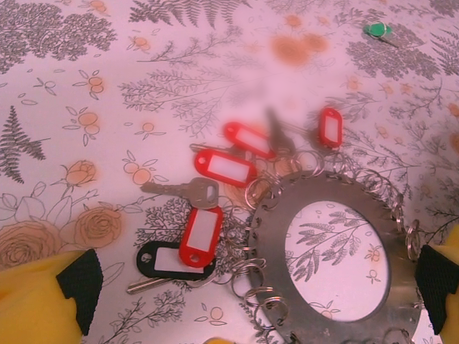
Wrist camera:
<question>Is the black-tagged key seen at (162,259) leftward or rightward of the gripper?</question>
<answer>left</answer>
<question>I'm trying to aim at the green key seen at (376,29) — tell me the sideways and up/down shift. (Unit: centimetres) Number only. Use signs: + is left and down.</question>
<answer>-15.8, -2.3</answer>
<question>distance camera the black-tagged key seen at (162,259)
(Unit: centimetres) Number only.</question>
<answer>20.1</answer>
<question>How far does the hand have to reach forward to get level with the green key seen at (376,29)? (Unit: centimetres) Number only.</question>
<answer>37.4</answer>
